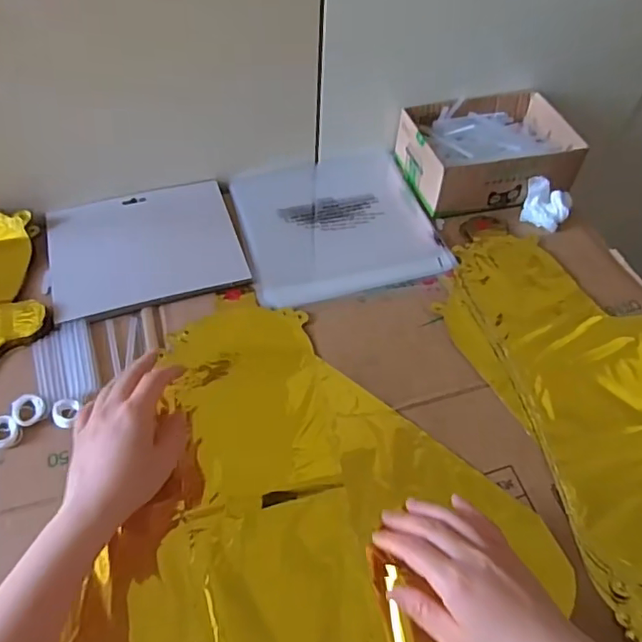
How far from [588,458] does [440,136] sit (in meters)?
0.394

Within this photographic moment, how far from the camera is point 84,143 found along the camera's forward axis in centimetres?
61.9

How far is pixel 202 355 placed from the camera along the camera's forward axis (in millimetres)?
527

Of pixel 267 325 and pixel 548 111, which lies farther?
pixel 548 111

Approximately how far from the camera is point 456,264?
60.7cm

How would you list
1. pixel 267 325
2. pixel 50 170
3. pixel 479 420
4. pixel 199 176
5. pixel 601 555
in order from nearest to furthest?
1. pixel 601 555
2. pixel 479 420
3. pixel 267 325
4. pixel 50 170
5. pixel 199 176

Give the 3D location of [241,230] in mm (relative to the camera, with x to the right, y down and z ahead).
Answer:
(-89, -101, 626)

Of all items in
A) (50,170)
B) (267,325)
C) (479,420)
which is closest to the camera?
(479,420)

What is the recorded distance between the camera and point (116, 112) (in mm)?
624

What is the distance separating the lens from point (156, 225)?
2.062 ft

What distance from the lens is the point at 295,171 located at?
71.4 centimetres

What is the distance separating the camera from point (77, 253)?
59.7 centimetres

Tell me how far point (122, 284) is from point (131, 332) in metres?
0.061

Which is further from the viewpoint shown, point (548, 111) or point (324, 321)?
point (548, 111)

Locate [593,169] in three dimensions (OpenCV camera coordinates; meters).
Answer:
(0.683, -0.379, 1.402)

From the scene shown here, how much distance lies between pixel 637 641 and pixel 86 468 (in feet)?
1.343

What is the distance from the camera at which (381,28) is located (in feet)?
2.158

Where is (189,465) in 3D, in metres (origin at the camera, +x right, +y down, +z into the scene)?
(-0.109, 0.120, 0.464)

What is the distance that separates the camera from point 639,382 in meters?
0.528

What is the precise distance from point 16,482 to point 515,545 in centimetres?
40.1

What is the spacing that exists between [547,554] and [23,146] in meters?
0.628

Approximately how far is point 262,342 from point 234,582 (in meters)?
0.215

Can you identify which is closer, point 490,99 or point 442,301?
point 442,301
